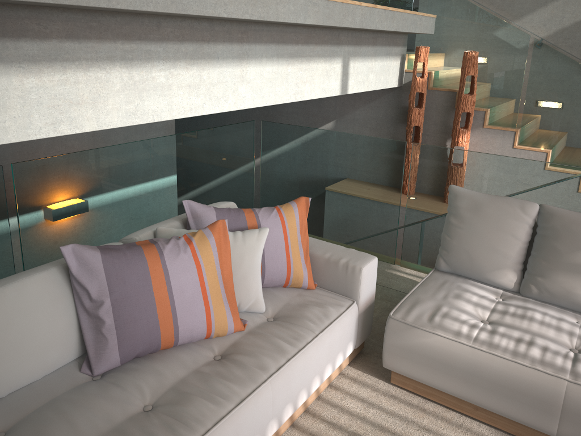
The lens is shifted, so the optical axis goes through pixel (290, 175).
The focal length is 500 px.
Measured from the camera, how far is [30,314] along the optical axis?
189 cm

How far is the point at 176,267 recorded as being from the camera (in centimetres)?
206

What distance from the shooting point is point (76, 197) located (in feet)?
9.99

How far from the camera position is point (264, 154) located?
443 cm

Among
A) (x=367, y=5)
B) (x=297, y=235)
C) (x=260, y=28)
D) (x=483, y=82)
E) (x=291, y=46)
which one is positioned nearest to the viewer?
(x=297, y=235)

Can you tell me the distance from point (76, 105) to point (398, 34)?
385 cm

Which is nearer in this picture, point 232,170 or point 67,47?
point 67,47

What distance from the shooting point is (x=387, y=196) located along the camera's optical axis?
12.6 ft

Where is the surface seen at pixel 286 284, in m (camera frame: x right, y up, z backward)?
(-0.02, -0.57, -2.61)

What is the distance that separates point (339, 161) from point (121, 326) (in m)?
2.42

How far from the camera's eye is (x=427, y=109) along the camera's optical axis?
5.60 meters

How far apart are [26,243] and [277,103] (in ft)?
6.23

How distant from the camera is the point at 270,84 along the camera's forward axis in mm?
3622

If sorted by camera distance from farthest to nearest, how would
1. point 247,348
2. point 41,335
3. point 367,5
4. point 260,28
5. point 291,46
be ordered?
point 367,5
point 291,46
point 260,28
point 247,348
point 41,335

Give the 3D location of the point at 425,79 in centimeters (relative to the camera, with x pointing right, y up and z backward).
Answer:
(145, 104, -538)

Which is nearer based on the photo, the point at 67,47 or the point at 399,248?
the point at 67,47

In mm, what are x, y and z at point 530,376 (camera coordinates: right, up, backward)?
(1001, -836, -2089)

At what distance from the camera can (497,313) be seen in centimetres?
249

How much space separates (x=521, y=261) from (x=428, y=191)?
1.03 metres

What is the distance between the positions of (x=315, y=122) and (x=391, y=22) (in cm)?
219

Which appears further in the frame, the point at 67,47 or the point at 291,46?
the point at 291,46

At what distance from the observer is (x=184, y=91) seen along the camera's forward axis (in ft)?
9.65

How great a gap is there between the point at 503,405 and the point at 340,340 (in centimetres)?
75
